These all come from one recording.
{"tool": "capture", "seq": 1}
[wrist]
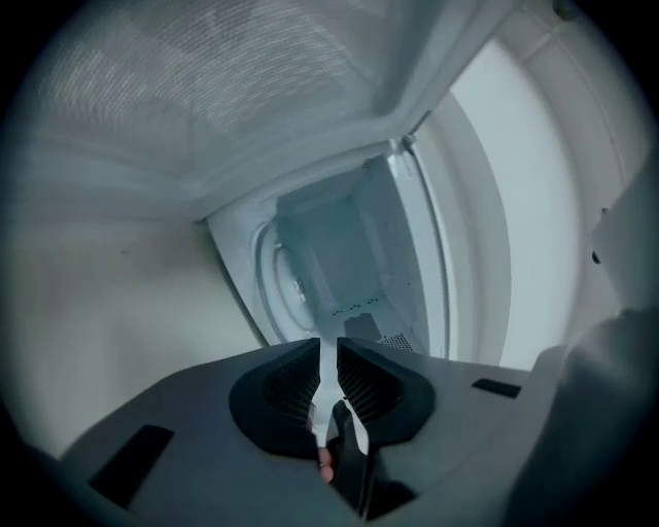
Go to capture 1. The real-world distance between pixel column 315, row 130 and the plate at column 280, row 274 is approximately 8.1 inches.
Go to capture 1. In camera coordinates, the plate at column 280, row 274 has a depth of 9.6 inches.
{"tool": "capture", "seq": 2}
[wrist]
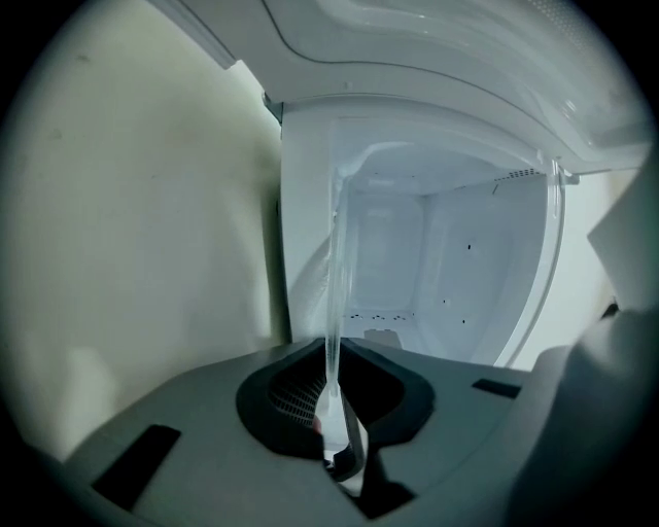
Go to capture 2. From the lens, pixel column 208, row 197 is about 2.4 inches away.
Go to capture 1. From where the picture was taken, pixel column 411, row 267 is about 7.3 inches away.
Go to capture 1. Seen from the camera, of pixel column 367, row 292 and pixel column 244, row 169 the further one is pixel column 367, row 292.
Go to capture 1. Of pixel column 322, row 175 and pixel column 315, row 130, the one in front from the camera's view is pixel column 315, row 130.
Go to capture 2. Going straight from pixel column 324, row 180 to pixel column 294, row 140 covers 1.5 inches.
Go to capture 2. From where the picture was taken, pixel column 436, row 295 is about 9.5 inches away.
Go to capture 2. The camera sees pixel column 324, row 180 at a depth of 3.9 inches.
